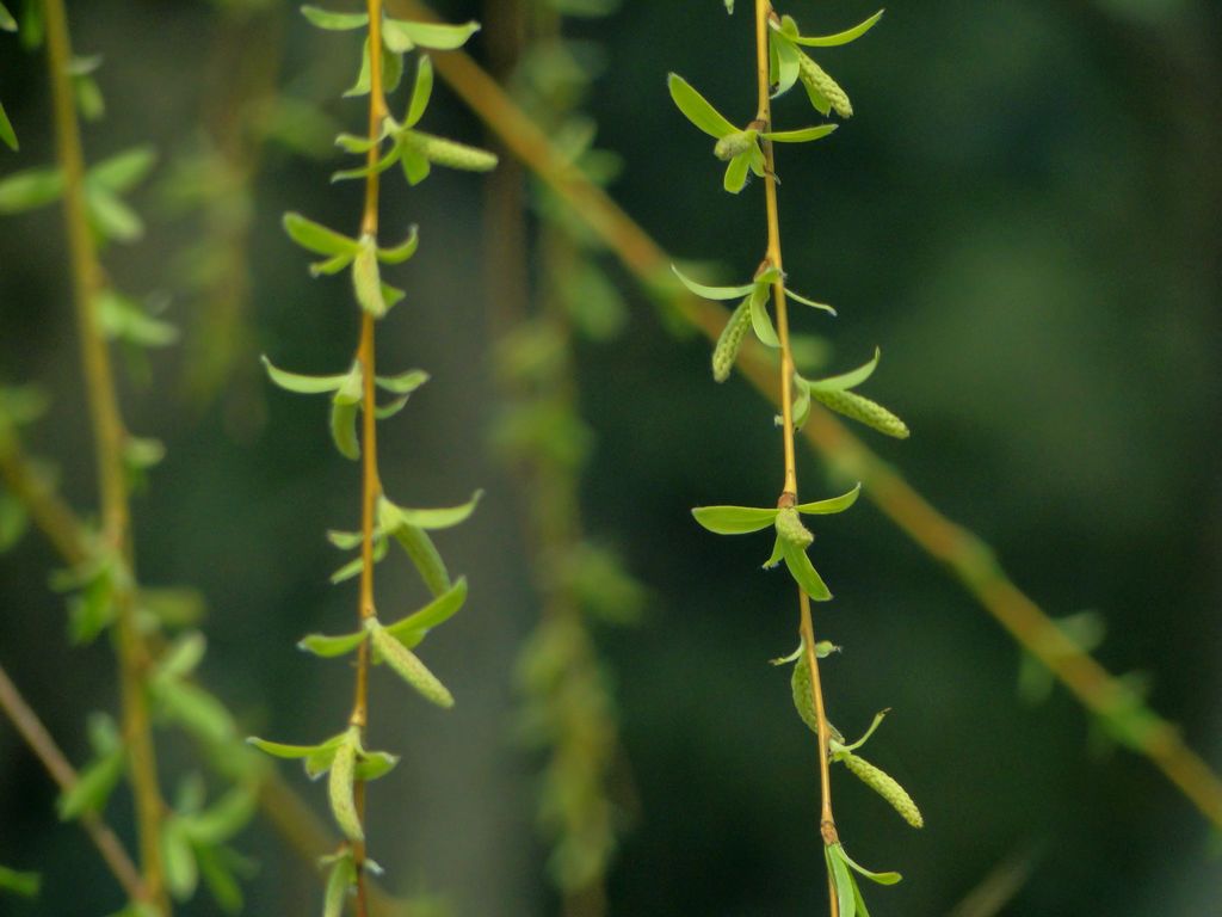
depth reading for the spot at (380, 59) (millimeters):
409
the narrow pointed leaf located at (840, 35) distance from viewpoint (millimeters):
379
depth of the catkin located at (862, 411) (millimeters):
417
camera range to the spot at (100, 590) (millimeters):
517
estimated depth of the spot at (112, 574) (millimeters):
516
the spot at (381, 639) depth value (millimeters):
402
